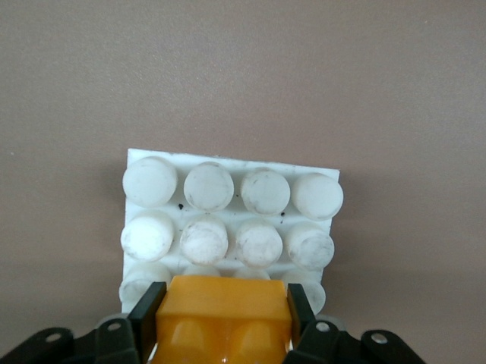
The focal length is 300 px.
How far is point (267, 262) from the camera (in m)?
0.159
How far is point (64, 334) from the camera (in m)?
0.105
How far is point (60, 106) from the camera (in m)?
0.165
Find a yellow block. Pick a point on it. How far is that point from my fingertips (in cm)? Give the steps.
Where the fingertips would meet: at (226, 296), depth ≈ 16.4 cm
Yellow block: at (218, 320), depth ≈ 12.0 cm
Forward = object depth - fingertip depth = 12.0 - 16.4 = -4.4 cm
Right of the fingertips ≈ -0.1 cm
Down from the fingertips ≈ -0.7 cm
Straight-line distance = sqrt(forward^2 + right^2 + down^2) = sqrt((-4.4)^2 + (-0.1)^2 + (-0.7)^2) = 4.5 cm
